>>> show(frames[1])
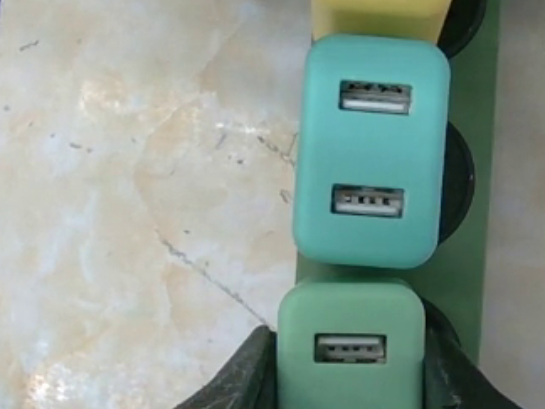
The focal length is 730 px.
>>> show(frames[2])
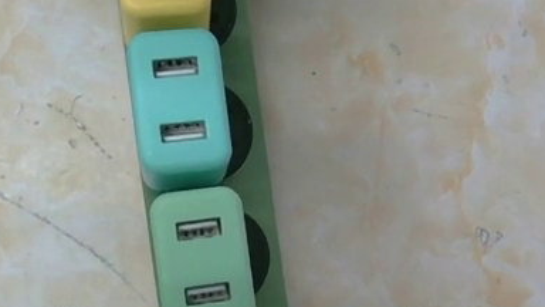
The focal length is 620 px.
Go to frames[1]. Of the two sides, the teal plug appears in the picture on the right.
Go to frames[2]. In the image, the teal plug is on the left.
